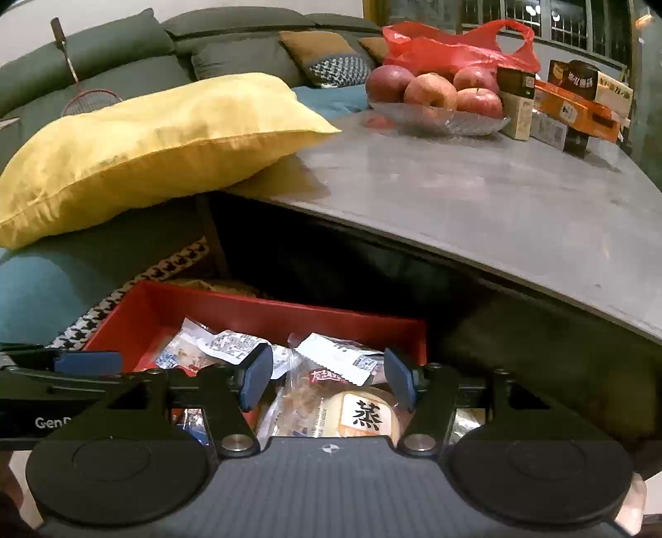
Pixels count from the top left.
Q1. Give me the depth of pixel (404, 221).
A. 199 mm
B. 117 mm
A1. A

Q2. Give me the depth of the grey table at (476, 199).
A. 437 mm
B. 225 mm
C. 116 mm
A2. B

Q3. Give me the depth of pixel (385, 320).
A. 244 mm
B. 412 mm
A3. A

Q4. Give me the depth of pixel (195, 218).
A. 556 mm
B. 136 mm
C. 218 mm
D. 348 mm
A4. D

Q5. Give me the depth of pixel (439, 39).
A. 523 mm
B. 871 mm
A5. A

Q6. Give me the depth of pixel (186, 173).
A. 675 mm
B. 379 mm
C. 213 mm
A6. C

